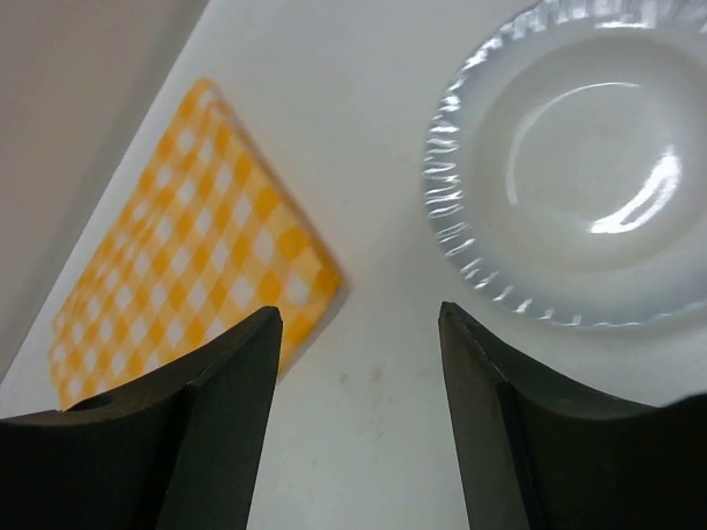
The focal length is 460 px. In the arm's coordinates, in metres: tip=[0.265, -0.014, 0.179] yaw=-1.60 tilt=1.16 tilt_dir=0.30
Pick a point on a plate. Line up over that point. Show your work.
Plate: pixel (584, 174)
Going straight down, the gripper lands at: (524, 322)
Offset right in the image ≈ 0.042 m
Offset up in the image ≈ 0.083 m
Image right, in the arm's axes = (cos(yaw), sin(yaw)) = (cos(-1.60), sin(-1.60)) = (-0.029, -1.000)
Image up, in the arm's axes = (-sin(yaw), cos(yaw)) = (1.000, -0.029)
Move = offset right × image right + offset up × image up = 0.042 × (-0.029, -1.000) + 0.083 × (1.000, -0.029) = (0.082, -0.044) m
Goal = tip + move = (0.265, -0.014) + (0.082, -0.044) = (0.347, -0.058) m
Distance to move = √(0.082² + (-0.044)²) = 0.093 m
Lined up to begin with (within 0.02 m)? 0.093 ≥ 0.02, so no
